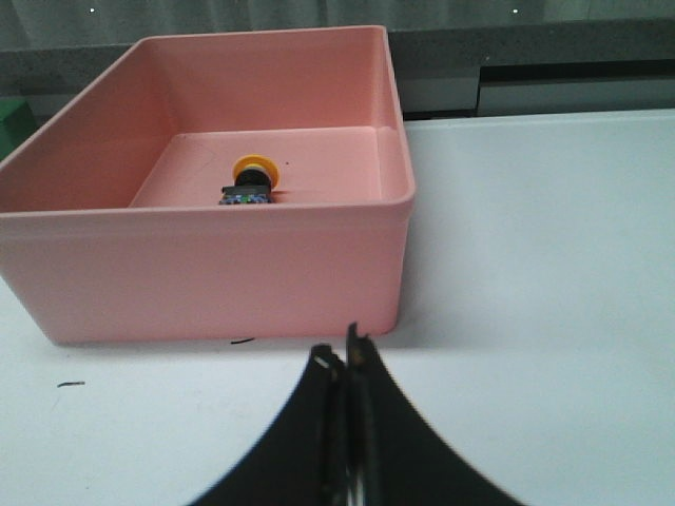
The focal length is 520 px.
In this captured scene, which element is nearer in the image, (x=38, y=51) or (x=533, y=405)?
(x=533, y=405)

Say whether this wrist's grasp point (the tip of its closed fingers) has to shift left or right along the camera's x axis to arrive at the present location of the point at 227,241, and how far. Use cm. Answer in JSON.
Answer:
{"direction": "left", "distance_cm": 5.8}

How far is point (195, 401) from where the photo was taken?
28.7 centimetres

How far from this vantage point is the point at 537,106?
56.6 centimetres

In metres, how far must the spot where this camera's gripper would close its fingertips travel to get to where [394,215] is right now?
0.148

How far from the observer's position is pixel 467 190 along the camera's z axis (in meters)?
0.448

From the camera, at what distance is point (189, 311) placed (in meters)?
0.301

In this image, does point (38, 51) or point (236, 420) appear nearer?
point (236, 420)

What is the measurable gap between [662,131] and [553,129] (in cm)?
10.1

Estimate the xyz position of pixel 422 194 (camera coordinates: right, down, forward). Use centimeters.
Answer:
(7.6, -4.0, 44.8)

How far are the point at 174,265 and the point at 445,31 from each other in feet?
1.235

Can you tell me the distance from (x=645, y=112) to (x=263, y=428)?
0.511 metres

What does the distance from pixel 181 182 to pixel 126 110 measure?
77mm

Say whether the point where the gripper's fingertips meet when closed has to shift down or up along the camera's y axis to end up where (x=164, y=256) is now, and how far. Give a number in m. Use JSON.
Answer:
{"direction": "up", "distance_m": 0.024}

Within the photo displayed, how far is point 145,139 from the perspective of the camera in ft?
1.601

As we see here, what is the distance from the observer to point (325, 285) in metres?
0.285

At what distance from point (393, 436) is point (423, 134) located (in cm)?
49.1

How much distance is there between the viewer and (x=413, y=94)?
0.562 m

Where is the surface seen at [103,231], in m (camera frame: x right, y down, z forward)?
(-0.116, -0.005, 0.264)

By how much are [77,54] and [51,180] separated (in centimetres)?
24.9

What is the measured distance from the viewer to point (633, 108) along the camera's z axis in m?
0.563

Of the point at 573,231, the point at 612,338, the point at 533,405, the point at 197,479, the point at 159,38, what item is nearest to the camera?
the point at 197,479

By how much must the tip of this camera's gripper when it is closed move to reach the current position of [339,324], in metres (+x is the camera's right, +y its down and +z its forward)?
(0.000, 0.017, 0.190)

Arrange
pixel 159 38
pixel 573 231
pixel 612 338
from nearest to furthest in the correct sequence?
pixel 612 338 → pixel 573 231 → pixel 159 38

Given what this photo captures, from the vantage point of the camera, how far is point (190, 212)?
0.255m

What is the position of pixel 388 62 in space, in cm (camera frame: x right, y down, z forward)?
(4.4, -14.3, 41.7)

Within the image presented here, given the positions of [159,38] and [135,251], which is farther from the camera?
[159,38]
